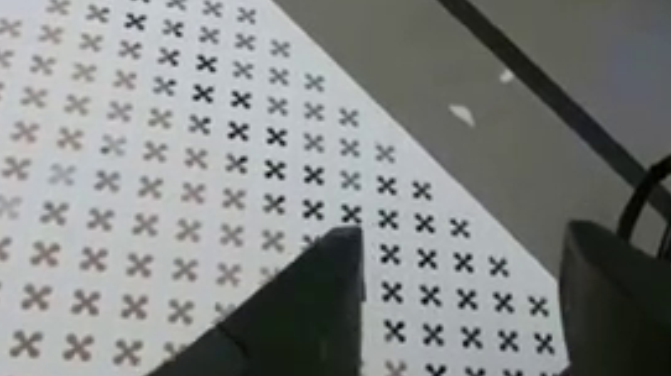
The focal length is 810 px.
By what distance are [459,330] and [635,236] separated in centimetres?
141.3

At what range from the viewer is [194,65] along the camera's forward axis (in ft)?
0.793

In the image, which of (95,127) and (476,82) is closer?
(95,127)

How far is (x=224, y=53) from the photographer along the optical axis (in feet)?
0.810

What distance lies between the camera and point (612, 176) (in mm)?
1644

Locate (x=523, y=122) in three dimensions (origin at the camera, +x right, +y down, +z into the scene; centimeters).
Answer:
(39.4, -13.8, 164.8)

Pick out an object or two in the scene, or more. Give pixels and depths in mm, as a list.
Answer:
- shelf (30, 251): 199 mm

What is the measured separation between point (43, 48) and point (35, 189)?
46 mm

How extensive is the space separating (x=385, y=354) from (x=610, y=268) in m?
0.130

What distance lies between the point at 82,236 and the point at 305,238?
58 millimetres

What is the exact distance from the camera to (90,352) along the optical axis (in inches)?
7.56

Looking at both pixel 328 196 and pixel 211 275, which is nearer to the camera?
pixel 211 275

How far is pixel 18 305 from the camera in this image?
0.192 m

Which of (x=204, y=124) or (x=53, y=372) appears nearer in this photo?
(x=53, y=372)

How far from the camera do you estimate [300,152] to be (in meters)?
0.237

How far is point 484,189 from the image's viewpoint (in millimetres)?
1523

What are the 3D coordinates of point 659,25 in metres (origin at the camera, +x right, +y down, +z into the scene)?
(0.826, -0.412, 1.965)

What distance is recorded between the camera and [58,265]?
200 millimetres
